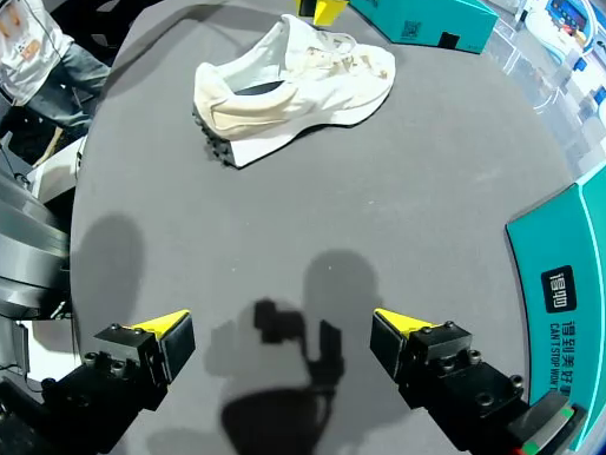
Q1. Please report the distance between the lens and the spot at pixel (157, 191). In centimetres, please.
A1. 27.7 centimetres or so.

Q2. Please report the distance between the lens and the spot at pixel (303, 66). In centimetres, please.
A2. 21.7 centimetres or so.

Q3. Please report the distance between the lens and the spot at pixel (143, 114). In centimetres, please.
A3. 31.9 centimetres or so.

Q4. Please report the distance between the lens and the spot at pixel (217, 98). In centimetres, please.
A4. 20.9 centimetres or so.

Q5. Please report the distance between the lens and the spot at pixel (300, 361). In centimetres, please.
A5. 22.3 centimetres or so.

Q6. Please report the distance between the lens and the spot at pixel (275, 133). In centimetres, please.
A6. 27.9 centimetres or so.

